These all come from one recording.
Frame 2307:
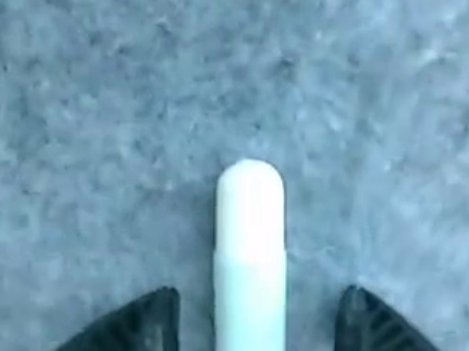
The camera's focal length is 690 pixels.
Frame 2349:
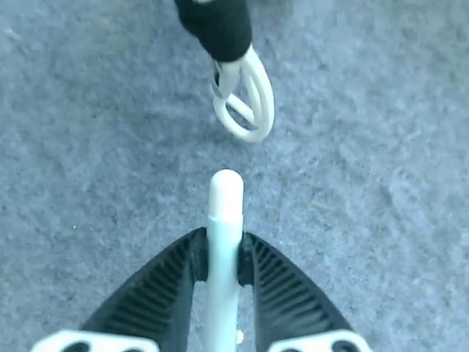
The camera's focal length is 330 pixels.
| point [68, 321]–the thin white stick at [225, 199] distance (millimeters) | 131 |
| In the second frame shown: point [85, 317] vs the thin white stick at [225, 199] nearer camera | thin white stick at [225, 199] |
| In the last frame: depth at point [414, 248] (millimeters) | 188 |
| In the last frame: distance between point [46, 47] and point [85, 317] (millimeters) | 160 |
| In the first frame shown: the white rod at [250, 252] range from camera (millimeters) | 119 |
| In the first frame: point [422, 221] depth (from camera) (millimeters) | 125 |
